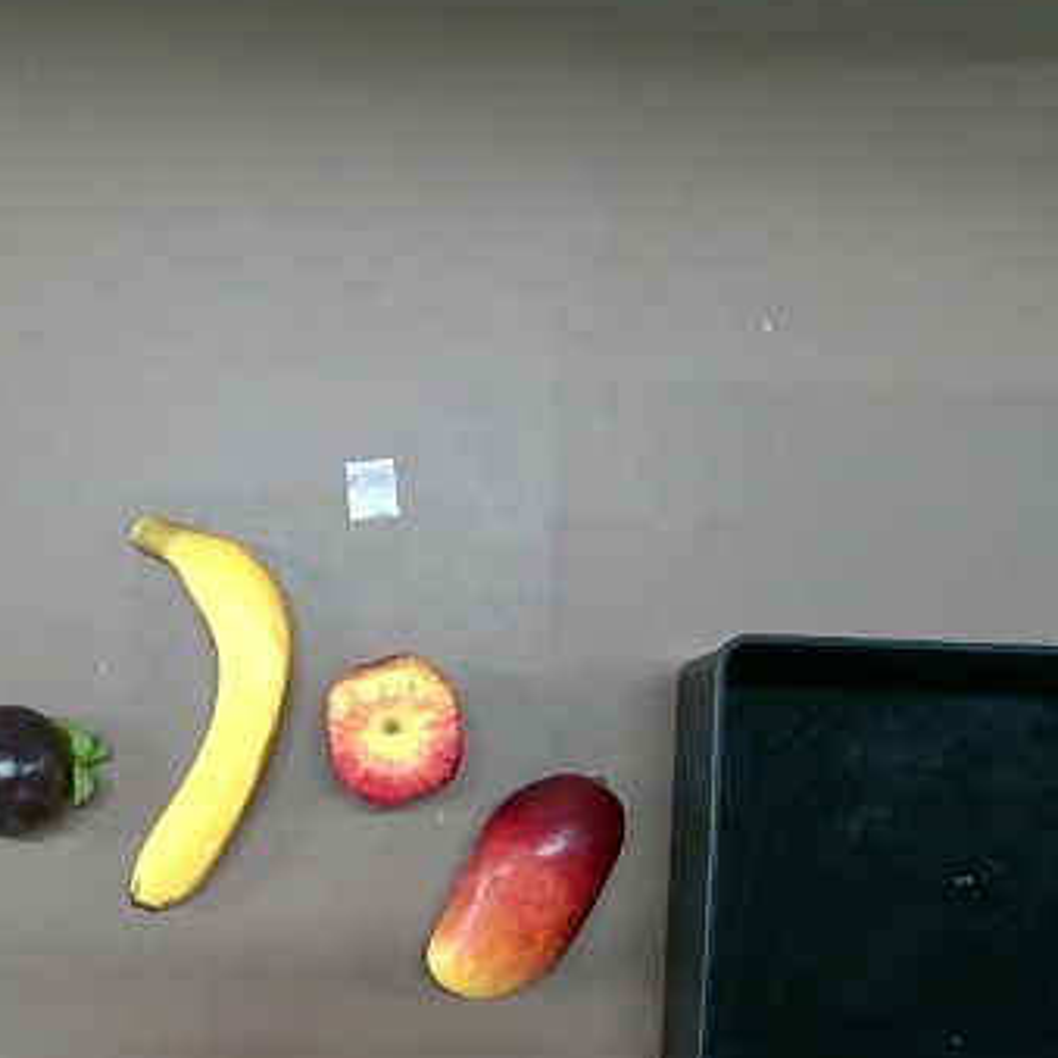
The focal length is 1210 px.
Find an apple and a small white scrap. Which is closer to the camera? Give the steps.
Apple: at (391, 710), depth ≈ 55.0 cm
Small white scrap: at (372, 479), depth ≈ 60.6 cm
Comparison: 55.0 < 60.6
Closer: apple
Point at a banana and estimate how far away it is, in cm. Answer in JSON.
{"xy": [226, 578], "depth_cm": 58.1}
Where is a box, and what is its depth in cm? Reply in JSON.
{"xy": [1015, 912], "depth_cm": 61.2}
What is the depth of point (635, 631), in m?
0.609
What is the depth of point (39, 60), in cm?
59.7
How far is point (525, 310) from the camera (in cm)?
60.4
